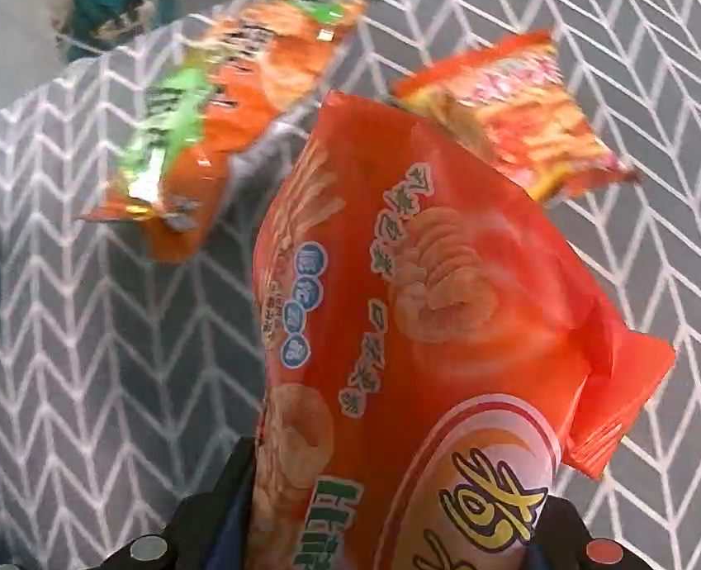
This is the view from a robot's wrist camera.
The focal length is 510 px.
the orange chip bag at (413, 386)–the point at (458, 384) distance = 0.3 inches.
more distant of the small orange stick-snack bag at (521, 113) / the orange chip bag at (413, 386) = The small orange stick-snack bag.
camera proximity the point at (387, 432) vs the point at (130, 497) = The point at (387, 432).
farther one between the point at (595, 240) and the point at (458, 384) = The point at (595, 240).
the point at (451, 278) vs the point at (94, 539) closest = The point at (451, 278).
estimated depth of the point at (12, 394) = 10.4 inches.
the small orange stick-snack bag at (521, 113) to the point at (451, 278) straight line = 6.2 inches.
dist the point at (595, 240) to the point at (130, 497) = 11.0 inches.
